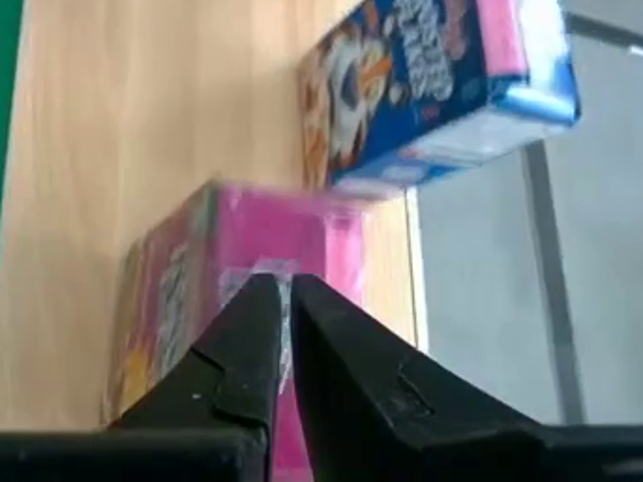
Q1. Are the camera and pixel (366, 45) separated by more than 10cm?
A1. Yes

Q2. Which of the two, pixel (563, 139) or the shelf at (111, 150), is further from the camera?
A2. Pixel (563, 139)

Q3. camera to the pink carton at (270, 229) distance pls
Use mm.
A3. 146mm

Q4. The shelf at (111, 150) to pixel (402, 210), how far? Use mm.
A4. 150mm

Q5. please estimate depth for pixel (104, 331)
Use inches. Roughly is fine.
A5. 9in

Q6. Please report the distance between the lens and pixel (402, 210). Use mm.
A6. 322mm

